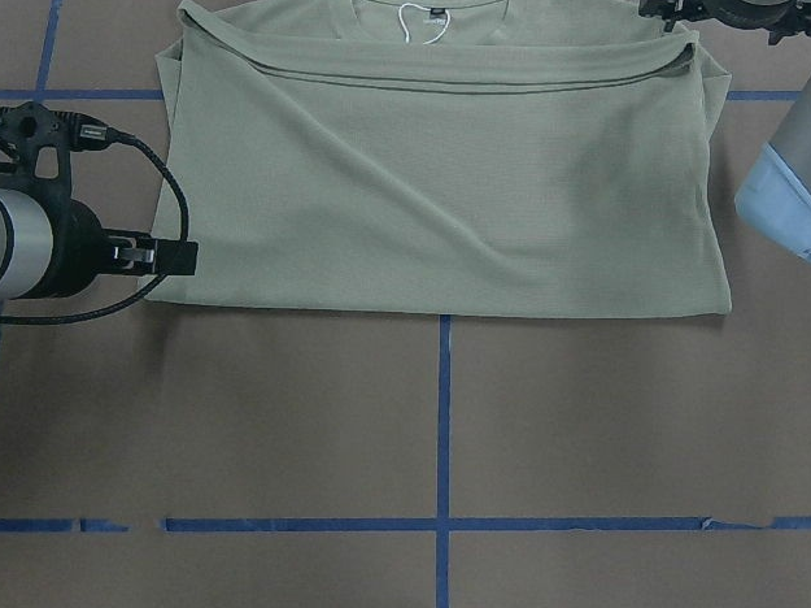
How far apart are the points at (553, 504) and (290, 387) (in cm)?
24.8
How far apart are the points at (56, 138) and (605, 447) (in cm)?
50.4
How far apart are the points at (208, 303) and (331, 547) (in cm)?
23.9
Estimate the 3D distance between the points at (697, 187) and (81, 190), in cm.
57.7
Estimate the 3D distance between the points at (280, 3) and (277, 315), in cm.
32.5
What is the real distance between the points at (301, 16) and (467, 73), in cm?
18.2
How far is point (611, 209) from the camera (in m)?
0.826
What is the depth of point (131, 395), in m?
0.791
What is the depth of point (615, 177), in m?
0.848
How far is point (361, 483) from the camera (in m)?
0.767
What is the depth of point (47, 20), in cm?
92.9
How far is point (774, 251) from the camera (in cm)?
84.8
